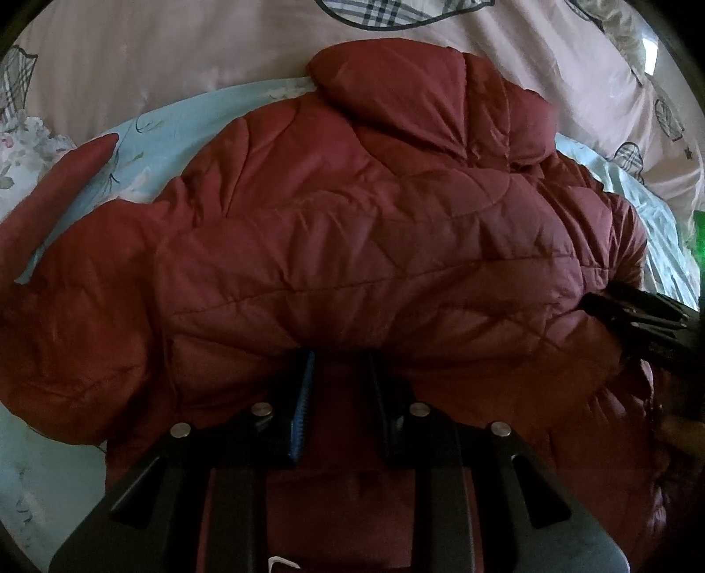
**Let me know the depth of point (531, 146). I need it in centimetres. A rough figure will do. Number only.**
19

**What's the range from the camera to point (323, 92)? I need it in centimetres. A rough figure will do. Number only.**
18

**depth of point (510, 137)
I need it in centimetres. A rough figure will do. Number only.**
18

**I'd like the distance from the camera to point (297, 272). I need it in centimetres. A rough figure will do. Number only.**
10

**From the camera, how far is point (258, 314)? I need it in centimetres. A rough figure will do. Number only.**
10

